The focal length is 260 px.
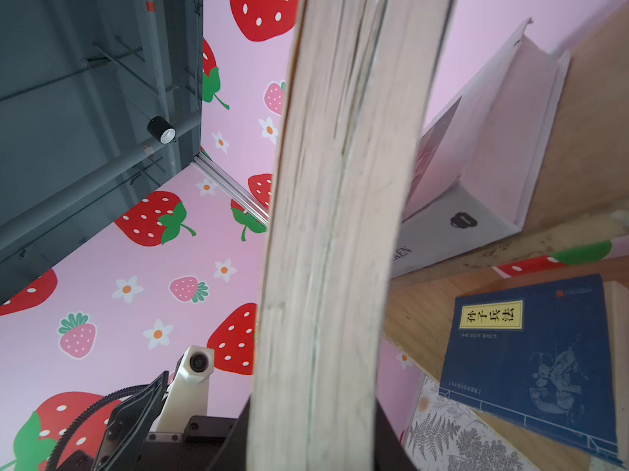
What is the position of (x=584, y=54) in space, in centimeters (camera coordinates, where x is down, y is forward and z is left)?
(-12.0, 18.6, -19.2)

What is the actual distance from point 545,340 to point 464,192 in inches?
9.33

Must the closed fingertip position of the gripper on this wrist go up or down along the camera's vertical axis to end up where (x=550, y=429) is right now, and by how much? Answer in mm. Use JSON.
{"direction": "down", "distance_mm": 107}

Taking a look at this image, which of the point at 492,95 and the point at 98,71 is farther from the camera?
the point at 98,71

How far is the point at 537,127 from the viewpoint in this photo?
0.158 m

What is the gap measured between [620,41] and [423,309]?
0.321m

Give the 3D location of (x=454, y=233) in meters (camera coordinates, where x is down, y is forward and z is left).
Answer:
(-0.001, 0.150, -0.079)

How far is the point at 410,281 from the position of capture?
0.218 m

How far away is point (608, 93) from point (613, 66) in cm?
2.6

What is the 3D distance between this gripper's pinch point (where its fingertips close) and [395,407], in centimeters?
3.3

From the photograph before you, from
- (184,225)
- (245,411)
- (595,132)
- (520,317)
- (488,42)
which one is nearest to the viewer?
(245,411)

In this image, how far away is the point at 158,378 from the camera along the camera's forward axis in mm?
212

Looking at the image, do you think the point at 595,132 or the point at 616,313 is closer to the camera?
the point at 595,132

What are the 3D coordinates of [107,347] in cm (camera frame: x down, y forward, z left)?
(23.9, 60.8, 47.3)

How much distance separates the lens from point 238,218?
84.1 cm

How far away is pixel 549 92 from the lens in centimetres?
17.6

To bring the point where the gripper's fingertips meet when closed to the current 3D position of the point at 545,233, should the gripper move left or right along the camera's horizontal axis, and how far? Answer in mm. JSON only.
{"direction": "right", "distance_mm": 104}

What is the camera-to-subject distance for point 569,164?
0.421 ft

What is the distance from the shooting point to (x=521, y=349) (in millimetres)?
284

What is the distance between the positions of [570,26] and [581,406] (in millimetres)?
352

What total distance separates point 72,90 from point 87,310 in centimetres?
280.8

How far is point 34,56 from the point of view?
1.999m

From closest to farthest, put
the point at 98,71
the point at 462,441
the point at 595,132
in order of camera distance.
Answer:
the point at 595,132, the point at 462,441, the point at 98,71

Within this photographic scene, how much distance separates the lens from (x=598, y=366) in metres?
0.216

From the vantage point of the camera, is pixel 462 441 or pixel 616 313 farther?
pixel 462 441

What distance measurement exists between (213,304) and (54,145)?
3.040m

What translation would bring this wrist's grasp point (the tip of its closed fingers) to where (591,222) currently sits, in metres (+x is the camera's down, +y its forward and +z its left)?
(-0.053, 0.007, -0.109)
